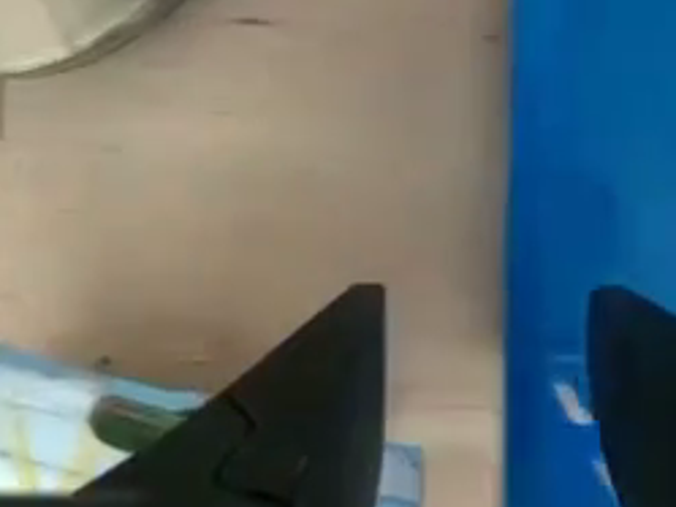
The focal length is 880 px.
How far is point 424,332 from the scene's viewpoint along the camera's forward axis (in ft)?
0.529

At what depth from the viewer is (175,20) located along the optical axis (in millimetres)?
152

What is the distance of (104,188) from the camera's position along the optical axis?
15.5cm

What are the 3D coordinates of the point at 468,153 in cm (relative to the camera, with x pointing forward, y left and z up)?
(15.7, -2.4, 1.8)

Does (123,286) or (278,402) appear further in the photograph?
(123,286)

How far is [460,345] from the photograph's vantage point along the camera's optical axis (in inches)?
6.37

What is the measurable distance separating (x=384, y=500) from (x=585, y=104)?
7.6 cm

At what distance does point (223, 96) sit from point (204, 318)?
3.9 centimetres

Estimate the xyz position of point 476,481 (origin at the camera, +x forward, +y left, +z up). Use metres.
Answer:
(0.166, -0.026, -0.042)

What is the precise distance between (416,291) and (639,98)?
0.054 m

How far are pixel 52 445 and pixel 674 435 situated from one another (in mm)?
92

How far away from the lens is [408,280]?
0.160 m

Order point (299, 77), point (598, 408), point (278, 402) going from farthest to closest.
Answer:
point (299, 77)
point (598, 408)
point (278, 402)

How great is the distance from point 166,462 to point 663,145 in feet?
0.395

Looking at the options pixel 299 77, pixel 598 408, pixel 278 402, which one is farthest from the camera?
pixel 299 77

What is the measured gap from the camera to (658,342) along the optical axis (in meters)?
0.084

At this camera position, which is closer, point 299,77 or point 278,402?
point 278,402

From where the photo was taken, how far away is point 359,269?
159 millimetres

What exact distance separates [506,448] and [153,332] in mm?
77

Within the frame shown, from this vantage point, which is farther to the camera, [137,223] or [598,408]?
[137,223]

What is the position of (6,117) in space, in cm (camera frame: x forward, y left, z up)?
(15.3, 5.6, 2.3)

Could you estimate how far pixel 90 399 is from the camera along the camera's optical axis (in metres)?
0.135

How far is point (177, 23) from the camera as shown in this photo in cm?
15.2
